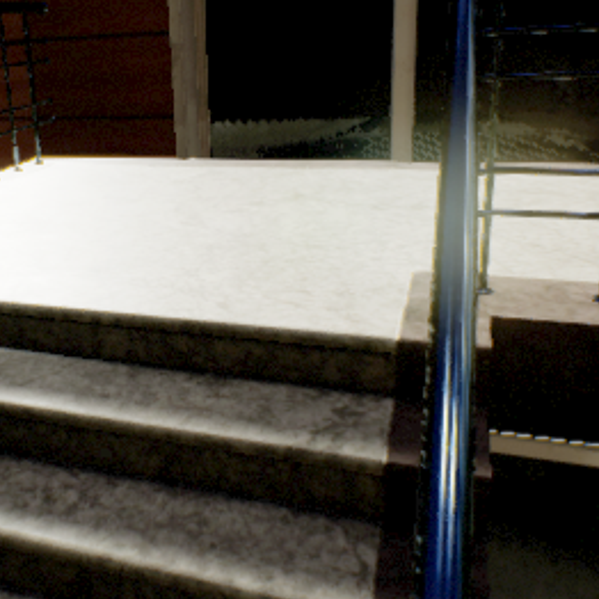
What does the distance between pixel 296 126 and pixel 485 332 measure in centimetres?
269

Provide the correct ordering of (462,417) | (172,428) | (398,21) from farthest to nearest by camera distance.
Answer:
(398,21) > (172,428) > (462,417)

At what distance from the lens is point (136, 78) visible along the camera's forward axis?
431cm

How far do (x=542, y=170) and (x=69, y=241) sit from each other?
171 centimetres

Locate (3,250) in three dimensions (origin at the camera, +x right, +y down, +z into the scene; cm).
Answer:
(-116, -19, 269)

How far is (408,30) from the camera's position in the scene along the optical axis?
160 inches

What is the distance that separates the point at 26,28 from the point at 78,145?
804 mm

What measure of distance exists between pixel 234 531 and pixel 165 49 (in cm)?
323

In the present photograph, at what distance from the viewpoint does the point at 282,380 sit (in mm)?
2123

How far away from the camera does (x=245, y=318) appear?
82.5 inches

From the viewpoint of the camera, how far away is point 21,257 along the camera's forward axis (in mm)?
2613

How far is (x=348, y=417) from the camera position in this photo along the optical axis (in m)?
1.96

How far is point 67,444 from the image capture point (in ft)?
6.56

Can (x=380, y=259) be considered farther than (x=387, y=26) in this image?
No

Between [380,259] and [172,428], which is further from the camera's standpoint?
[380,259]

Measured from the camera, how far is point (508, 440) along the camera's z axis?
193 inches

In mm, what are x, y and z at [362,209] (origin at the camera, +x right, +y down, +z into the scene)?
(246, -403, 3232)

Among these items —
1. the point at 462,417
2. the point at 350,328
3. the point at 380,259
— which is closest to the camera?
the point at 462,417

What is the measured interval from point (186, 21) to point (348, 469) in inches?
127

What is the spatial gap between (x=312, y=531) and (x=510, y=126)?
3046 mm

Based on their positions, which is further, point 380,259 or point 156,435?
point 380,259

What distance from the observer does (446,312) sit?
1.09 metres

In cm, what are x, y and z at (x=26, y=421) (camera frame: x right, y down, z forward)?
(-78, 34, 200)
